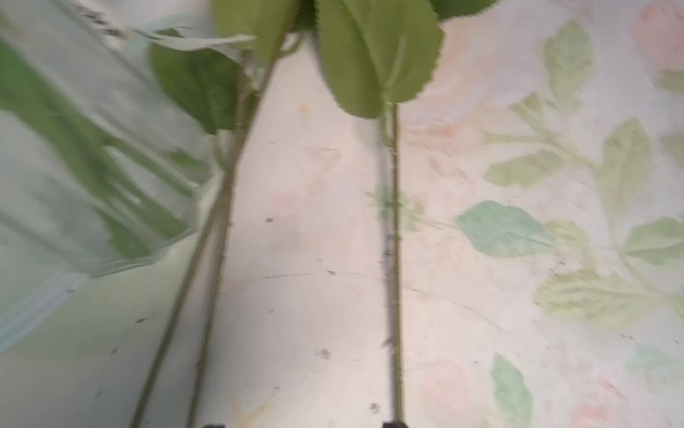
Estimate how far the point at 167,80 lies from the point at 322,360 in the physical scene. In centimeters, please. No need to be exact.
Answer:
16
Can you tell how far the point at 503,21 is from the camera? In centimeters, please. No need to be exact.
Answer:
25
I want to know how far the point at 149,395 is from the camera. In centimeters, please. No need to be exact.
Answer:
18
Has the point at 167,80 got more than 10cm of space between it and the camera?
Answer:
Yes
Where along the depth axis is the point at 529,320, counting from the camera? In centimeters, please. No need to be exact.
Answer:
20
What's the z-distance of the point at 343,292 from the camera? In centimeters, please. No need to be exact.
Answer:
20
